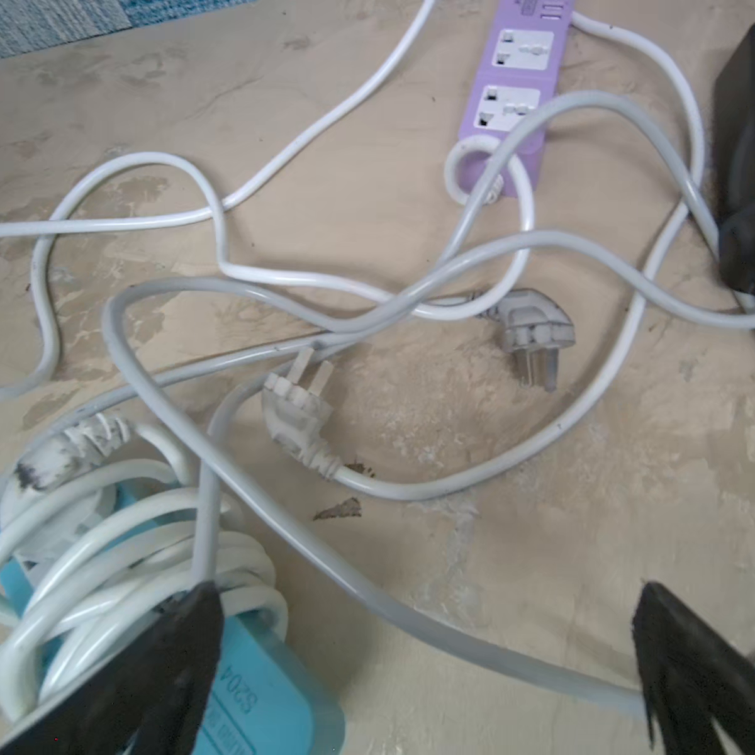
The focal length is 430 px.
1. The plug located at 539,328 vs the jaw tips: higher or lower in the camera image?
higher
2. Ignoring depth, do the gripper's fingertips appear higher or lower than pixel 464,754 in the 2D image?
higher
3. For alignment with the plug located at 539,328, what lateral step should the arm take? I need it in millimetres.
49 millimetres right
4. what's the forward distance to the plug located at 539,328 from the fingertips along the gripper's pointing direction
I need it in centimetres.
12.2 centimetres
